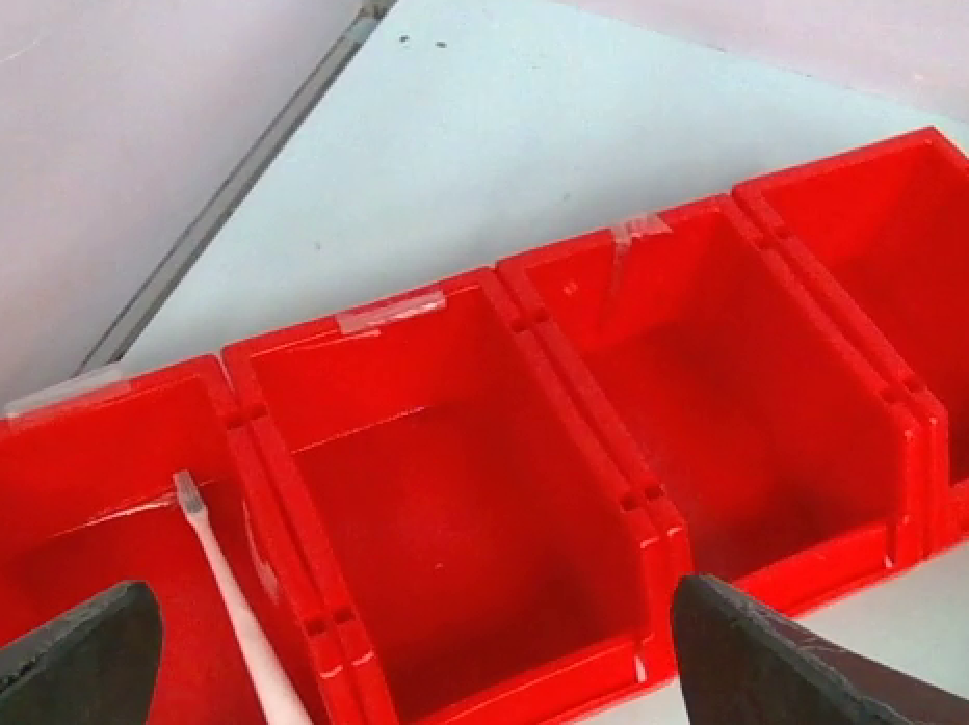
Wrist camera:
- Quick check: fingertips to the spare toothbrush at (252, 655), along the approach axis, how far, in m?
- 0.085 m.
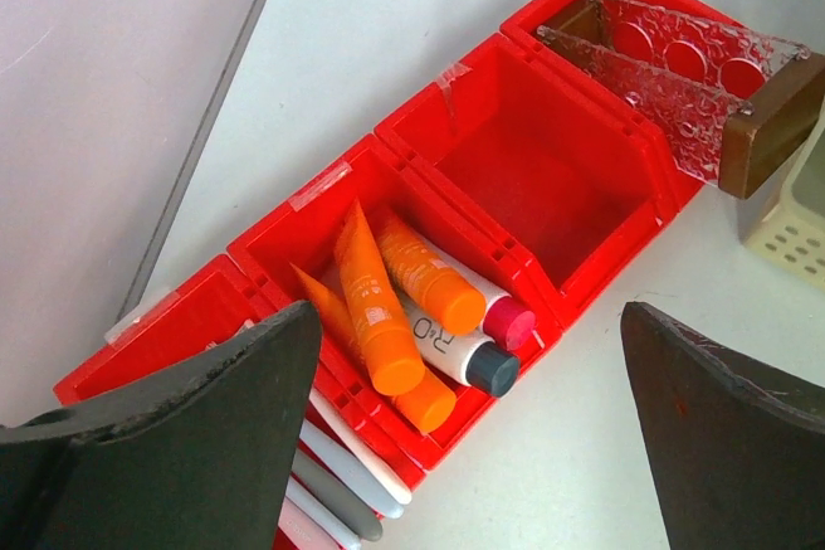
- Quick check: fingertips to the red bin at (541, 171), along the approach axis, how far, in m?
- 0.243 m.
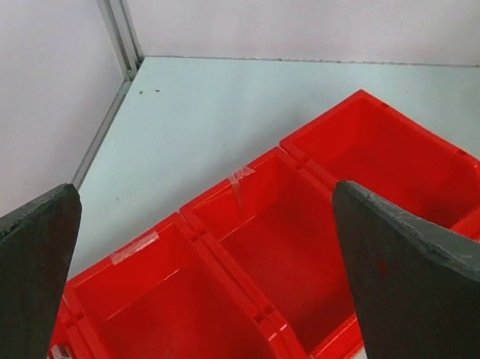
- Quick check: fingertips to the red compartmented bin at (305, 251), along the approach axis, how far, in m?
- 0.119 m.
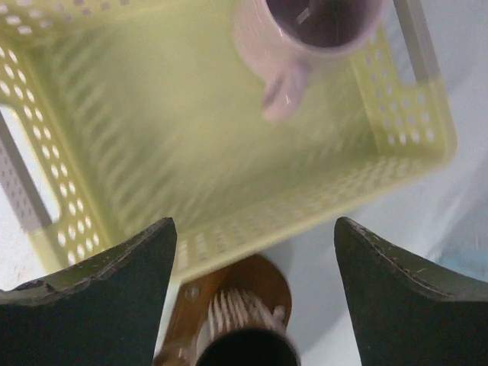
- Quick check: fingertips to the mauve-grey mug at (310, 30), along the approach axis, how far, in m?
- 0.212 m.
